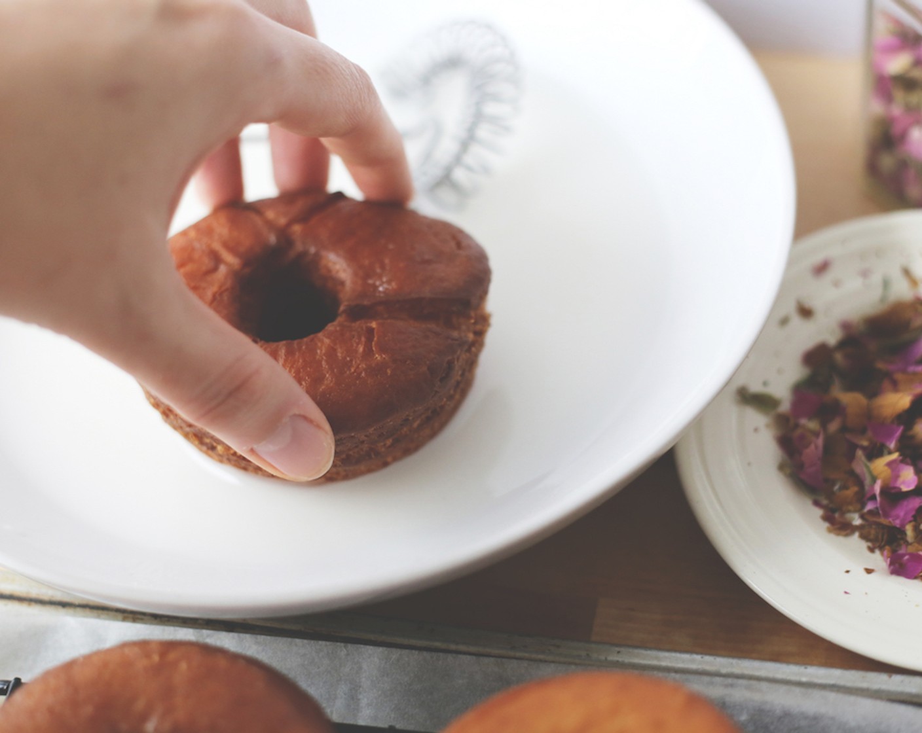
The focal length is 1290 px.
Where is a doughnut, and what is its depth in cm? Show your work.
Position in the image: (346, 313)
Edges: (188, 228), (470, 383)
Apparent size = √((470 − 188)² + (383 − 228)²) = 322 px
Physical size ≈ 8.0 cm
Distance from the camera = focal length × physical size ÷ apparent size = 1290 × 8.0 ÷ 322 = 32.0 cm
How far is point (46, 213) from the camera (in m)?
0.24
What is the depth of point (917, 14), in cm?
36.4
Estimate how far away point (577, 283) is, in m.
0.37
